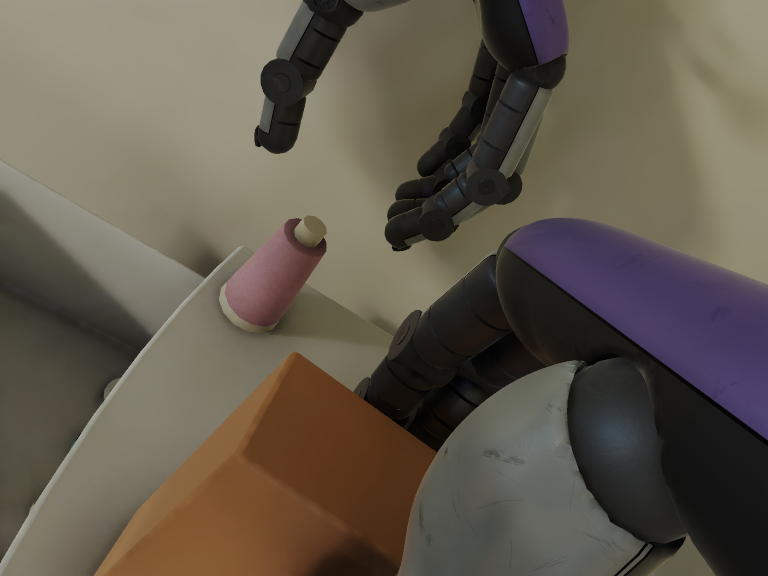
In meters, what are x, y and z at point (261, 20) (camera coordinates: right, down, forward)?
(-0.116, -0.254, 0.565)

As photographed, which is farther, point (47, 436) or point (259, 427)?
point (47, 436)

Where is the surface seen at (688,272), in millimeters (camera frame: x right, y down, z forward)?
(67, -3, 131)

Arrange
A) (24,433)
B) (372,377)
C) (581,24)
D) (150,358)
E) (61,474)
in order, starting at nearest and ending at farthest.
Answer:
(372,377) < (61,474) < (150,358) < (581,24) < (24,433)

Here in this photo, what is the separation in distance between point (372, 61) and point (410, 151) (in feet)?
0.31

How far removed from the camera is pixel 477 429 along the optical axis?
5.40 inches

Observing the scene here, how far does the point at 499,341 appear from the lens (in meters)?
0.27

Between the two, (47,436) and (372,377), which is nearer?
(372,377)

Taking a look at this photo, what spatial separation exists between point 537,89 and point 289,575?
0.29 meters

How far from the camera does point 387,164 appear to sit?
62.2 centimetres

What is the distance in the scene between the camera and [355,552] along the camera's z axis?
0.22 m

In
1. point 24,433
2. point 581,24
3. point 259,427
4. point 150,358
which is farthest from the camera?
point 24,433

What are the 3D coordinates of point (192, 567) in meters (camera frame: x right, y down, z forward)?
(-0.086, 0.125, 0.266)

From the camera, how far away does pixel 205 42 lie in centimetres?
59.1

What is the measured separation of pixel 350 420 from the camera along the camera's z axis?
9.73 inches

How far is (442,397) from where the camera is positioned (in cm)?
29.9

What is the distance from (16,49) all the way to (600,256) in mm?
715

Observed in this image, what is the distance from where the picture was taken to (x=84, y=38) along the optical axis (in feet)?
2.03

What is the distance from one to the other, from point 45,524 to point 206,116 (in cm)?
43.7

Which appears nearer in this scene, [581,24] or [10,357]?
[581,24]

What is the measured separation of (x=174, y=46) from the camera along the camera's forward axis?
601 millimetres

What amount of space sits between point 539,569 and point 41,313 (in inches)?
24.47

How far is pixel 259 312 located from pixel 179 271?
0.378 ft
